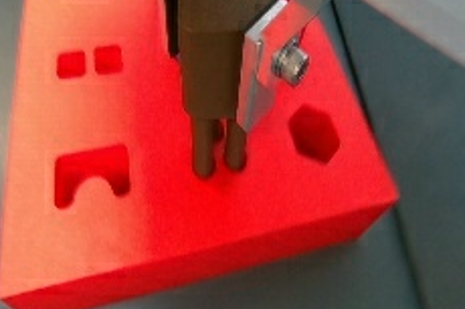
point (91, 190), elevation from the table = 50 millimetres
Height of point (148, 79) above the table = 49 millimetres
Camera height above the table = 214 millimetres
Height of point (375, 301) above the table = 0 millimetres
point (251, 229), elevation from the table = 49 millimetres
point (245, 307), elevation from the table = 0 millimetres
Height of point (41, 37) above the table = 49 millimetres
